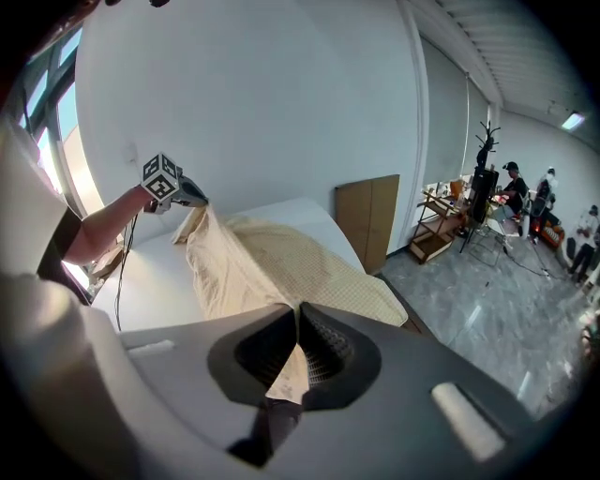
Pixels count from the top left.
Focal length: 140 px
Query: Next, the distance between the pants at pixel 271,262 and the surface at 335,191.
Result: About 0.703 meters
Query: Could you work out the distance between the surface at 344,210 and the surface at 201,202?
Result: About 0.830 meters
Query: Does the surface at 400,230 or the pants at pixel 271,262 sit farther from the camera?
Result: The surface at 400,230
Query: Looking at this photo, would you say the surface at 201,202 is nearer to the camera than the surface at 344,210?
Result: Yes
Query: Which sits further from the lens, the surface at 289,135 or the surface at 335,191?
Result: The surface at 335,191
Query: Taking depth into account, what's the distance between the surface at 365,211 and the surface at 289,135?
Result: About 0.732 meters
